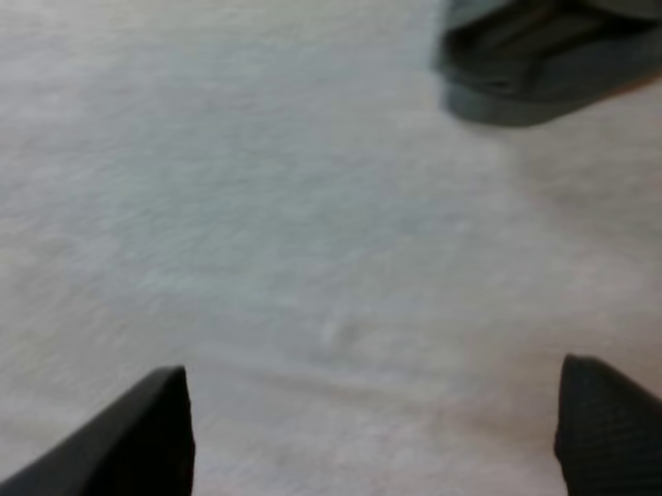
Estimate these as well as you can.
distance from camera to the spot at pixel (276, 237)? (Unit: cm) Around 43.1 cm.
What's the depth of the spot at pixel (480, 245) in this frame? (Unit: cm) Approximately 39.1 cm.
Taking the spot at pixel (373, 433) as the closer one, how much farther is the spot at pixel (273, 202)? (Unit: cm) Looks like 6.6 cm.
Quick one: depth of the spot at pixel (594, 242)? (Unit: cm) Looks like 37.4 cm.
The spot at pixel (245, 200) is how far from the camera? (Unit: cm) Close to 44.6 cm.
